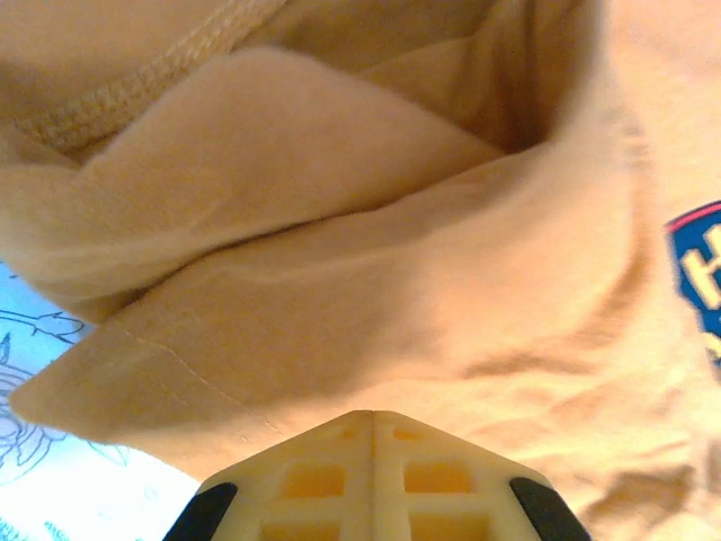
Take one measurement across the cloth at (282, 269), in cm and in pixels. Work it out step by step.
Real size ≈ 15.3 cm
Endpoints: (14, 269), (673, 269)
Apparent size = 673 − 14 = 659 px
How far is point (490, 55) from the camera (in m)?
0.11
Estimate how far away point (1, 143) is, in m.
0.07
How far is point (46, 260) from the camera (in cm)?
7.3
